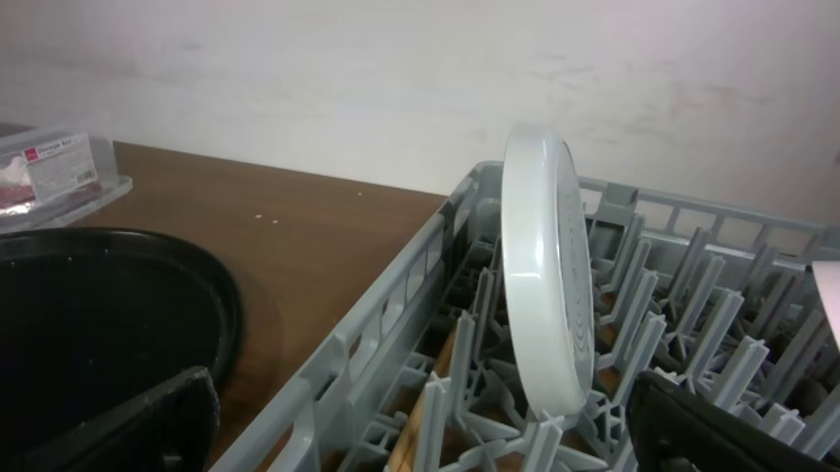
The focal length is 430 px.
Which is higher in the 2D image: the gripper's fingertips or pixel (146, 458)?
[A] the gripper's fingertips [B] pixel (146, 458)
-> A
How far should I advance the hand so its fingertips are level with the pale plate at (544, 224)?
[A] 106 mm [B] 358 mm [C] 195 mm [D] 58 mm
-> A
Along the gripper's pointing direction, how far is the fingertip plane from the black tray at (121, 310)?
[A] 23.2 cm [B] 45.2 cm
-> A
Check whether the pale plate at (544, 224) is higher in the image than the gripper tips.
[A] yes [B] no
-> A
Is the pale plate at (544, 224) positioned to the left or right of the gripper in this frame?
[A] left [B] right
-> B
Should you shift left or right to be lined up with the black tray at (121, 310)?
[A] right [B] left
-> B
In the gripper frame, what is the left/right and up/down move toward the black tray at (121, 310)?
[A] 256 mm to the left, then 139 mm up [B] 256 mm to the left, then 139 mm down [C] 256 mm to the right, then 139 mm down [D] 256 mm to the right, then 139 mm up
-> B
